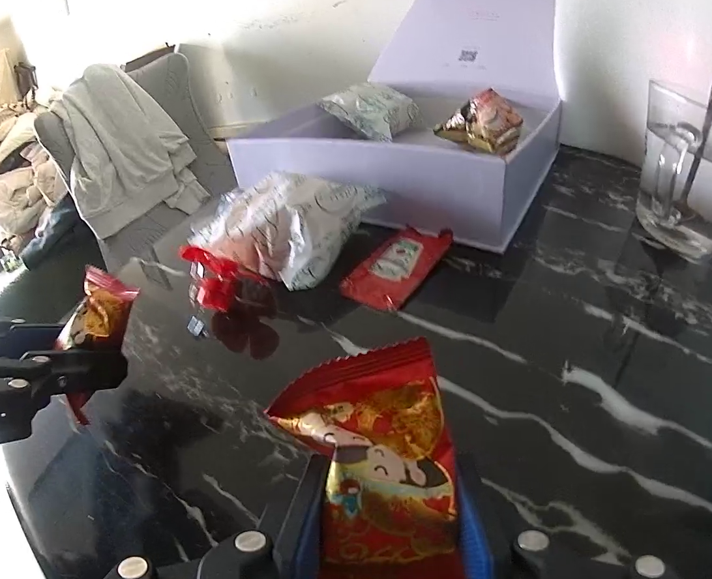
I need the actual distance from the point at (479, 319) to the point at (443, 102), not the on-screen one.

Around 31.2 centimeters.

How far does the point at (688, 513) lie from the point of view of this shot?

Around 9.4 centimeters.

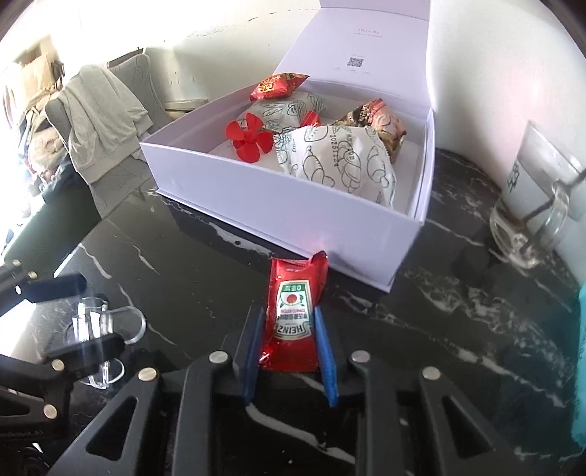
I need the actual distance from the point at (267, 170) to the point at (440, 244), not the on-screen one.

Around 14.0 centimeters.

How far does the point at (139, 76) lie from the point of view of this shot?

Around 59.2 centimeters.

